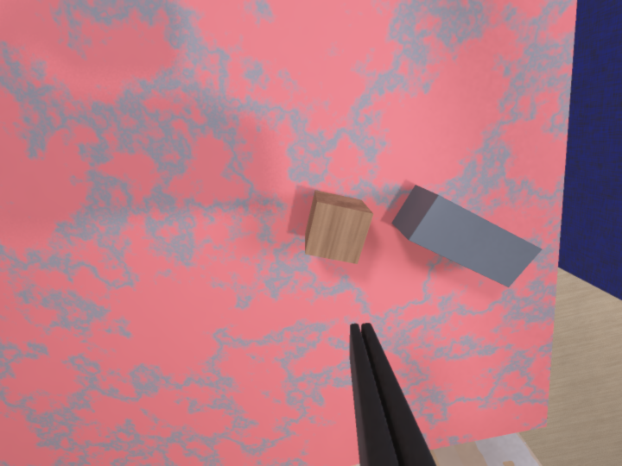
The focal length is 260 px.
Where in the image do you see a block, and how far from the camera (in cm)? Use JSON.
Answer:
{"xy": [463, 236], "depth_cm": 20.1}

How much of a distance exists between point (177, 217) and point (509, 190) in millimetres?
304

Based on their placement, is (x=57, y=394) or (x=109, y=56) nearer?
(x=109, y=56)

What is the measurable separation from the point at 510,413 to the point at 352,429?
213 mm

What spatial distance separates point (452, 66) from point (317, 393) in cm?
36.8

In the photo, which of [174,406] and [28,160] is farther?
[174,406]

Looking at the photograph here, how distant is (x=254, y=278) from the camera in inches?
10.21

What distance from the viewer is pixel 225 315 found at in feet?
0.902

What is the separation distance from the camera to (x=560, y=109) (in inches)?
8.22

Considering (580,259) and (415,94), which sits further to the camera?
(580,259)

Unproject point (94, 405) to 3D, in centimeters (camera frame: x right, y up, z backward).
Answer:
(-27.1, -21.6, -32.0)

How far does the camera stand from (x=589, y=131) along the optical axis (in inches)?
18.83

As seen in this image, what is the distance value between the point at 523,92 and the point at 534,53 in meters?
0.027

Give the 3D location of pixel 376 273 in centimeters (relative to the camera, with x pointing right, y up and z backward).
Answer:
(6.7, -4.1, -26.0)

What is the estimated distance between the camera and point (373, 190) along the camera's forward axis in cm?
22.9

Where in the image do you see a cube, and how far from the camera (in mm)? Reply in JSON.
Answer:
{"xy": [337, 227], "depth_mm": 195}

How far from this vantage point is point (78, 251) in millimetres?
244

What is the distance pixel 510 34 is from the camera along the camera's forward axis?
0.190 m

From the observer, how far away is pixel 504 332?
292mm
